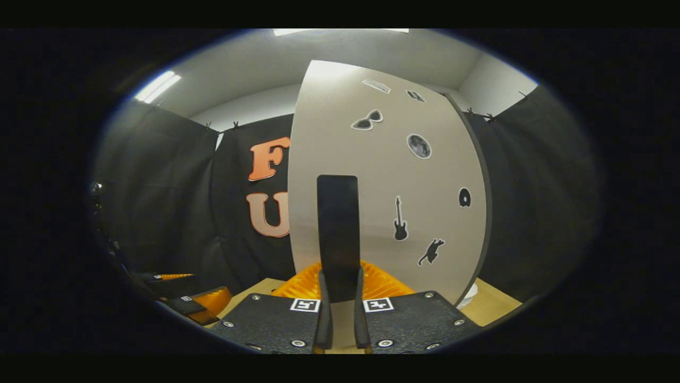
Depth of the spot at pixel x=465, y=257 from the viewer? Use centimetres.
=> 18.8 cm
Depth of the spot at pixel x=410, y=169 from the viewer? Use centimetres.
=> 18.4 cm
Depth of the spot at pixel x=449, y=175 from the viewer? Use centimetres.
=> 19.6 cm
